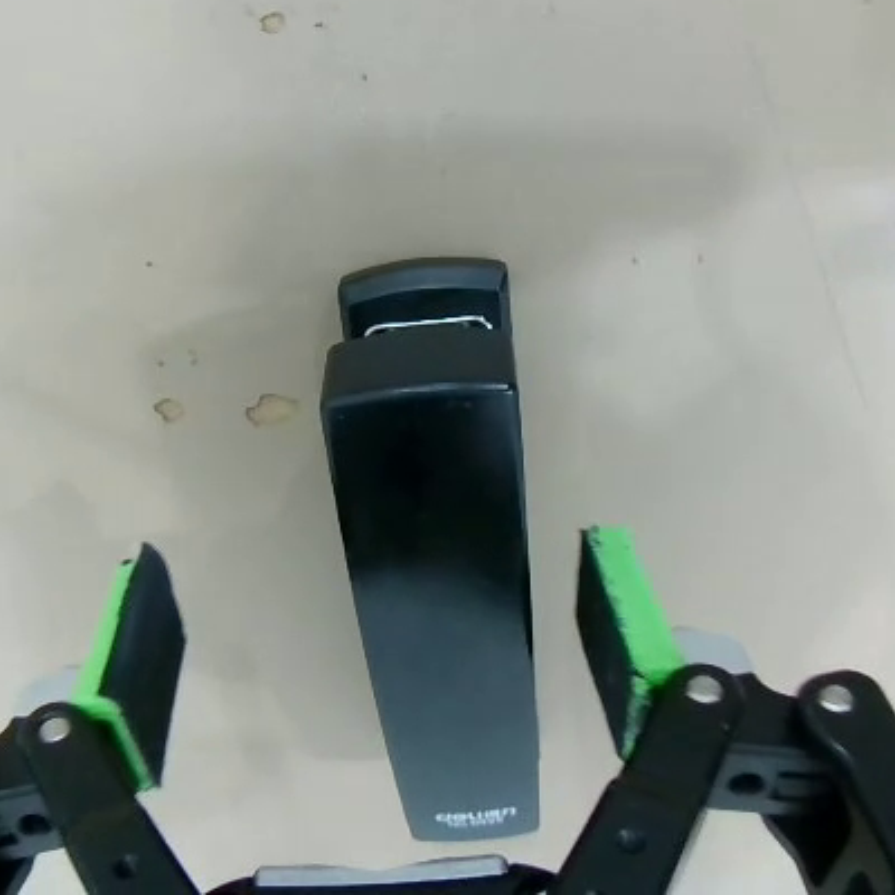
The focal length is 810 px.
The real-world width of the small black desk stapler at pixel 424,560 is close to 0.026 m.
